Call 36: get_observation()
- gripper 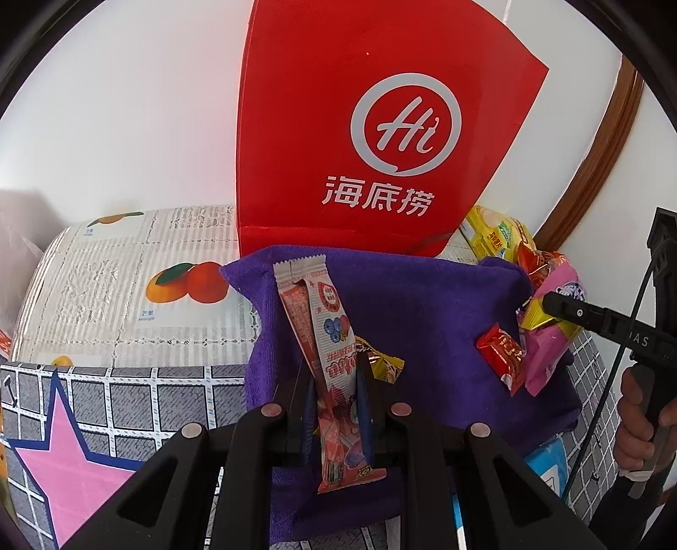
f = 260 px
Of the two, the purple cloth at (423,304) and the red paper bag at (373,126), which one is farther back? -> The purple cloth.
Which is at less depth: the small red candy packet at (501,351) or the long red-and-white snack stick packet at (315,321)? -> The long red-and-white snack stick packet.
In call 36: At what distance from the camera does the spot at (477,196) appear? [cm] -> 22.5 centimeters.
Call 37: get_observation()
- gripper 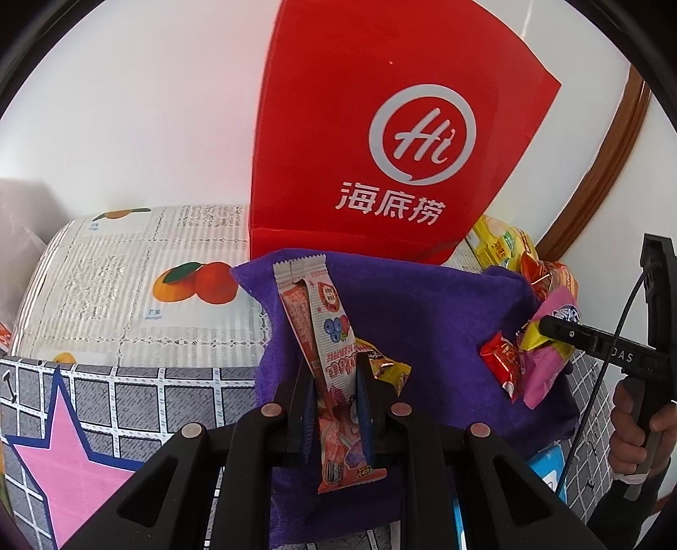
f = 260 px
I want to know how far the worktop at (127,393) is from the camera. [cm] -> 12.6 centimeters.
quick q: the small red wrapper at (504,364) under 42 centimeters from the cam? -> Yes.
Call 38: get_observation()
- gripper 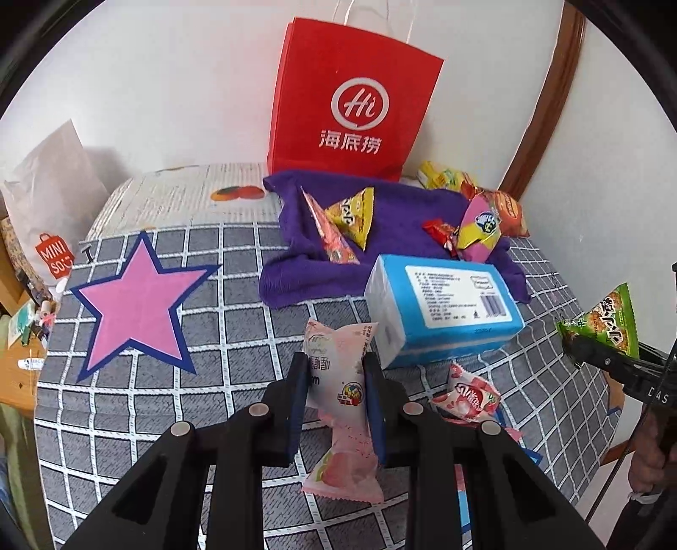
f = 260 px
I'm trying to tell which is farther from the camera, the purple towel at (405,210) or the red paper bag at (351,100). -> The purple towel.
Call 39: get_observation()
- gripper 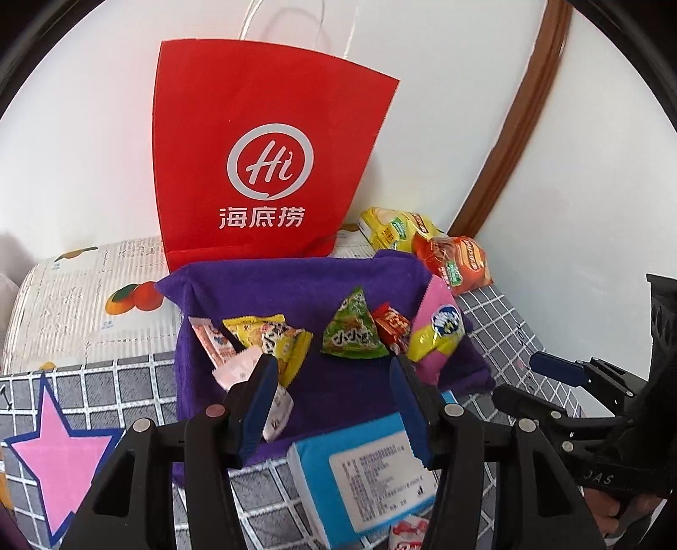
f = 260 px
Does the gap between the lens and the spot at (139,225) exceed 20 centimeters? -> Yes.
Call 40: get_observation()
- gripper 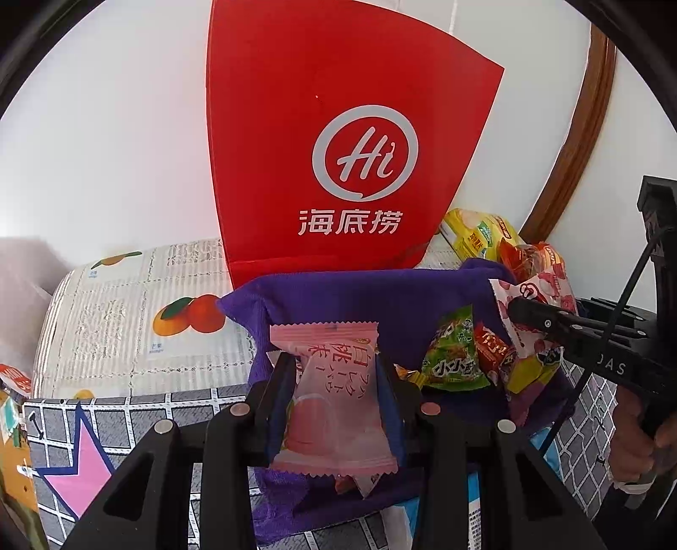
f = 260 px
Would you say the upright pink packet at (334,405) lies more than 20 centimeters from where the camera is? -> No.
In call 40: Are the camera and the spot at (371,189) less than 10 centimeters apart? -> No.
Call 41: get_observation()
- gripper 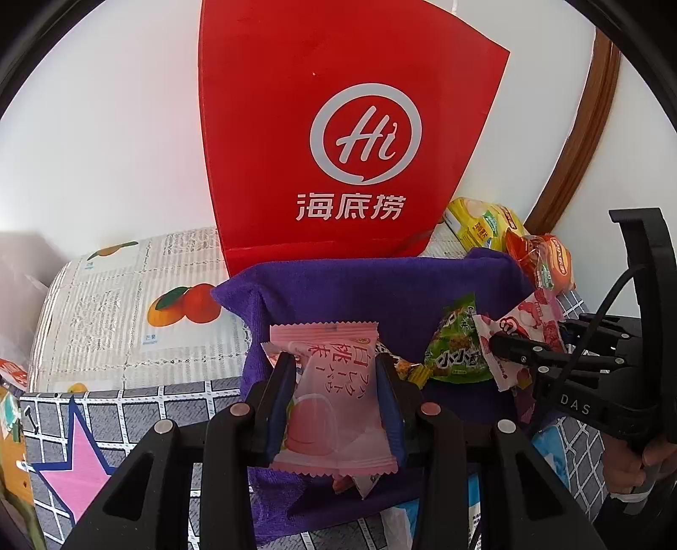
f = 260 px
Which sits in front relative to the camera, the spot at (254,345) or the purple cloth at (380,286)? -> The spot at (254,345).
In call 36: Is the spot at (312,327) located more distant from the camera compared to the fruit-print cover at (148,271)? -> No.
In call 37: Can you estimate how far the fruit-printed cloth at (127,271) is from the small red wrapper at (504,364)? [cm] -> 38.8 centimeters.
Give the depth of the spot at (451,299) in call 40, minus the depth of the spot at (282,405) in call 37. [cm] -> 22.1 centimeters.
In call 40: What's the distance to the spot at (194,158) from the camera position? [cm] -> 23.9 centimeters.
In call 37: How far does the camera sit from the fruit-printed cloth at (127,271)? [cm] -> 19.3 centimeters.
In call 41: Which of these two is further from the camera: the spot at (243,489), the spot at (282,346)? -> The spot at (282,346).
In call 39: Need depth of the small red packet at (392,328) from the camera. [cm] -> 29.9 centimeters.
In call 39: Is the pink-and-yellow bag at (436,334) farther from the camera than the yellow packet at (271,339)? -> Yes.
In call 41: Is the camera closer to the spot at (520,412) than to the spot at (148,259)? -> Yes.
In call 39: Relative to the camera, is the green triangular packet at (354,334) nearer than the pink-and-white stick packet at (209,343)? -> No.
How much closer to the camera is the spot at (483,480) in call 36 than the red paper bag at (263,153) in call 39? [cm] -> 17.5 centimeters.
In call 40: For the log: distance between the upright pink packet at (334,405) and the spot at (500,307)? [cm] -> 14.8 centimeters.
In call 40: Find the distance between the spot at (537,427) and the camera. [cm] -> 18.1 centimeters.
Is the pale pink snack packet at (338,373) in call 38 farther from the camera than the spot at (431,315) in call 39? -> No.
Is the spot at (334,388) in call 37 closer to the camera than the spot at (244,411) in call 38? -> No.
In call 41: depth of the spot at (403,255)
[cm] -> 28.8 centimeters.
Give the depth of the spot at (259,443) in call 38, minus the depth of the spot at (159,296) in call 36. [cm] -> -13.3 centimeters.
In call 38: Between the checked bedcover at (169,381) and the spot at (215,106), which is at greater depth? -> The spot at (215,106).
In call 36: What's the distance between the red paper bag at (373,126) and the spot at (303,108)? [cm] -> 4.7 centimeters.
